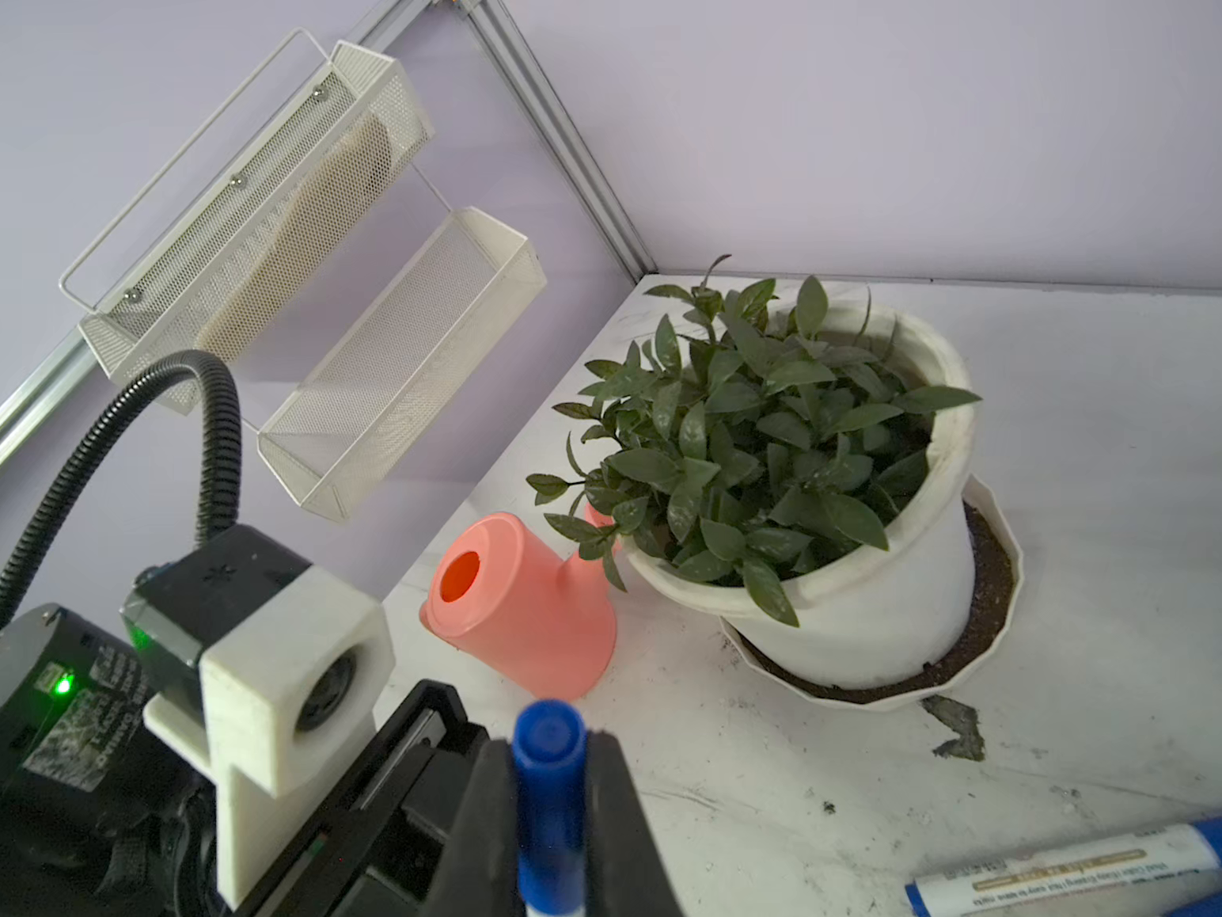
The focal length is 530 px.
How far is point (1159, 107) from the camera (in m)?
0.276
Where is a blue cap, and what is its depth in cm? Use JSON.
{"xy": [551, 730], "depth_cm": 8.6}
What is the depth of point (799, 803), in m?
0.286
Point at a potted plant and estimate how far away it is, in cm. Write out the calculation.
Pixel: (788, 424)
Edge pixels: (711, 613), (859, 310)
Size in pixels = √((859 - 711)² + (613 - 310)²) = 337 px
Real size ≈ 14.8 cm
Depth = focal length × real size / size in pixels = 530 × 14.8 / 337 = 23.3 cm
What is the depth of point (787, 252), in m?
0.543
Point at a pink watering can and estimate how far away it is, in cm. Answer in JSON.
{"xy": [519, 605], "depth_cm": 35.4}
